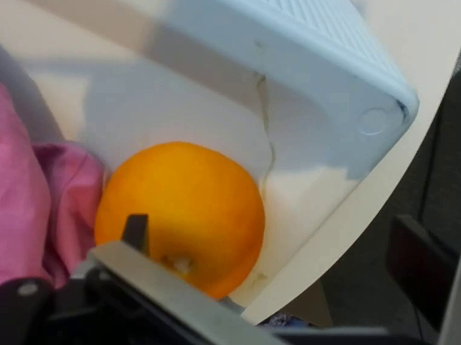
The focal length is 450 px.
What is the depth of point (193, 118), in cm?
20.3
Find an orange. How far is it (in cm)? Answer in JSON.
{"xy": [184, 209], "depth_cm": 19.0}
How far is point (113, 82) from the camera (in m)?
0.194
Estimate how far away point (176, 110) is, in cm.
20.0
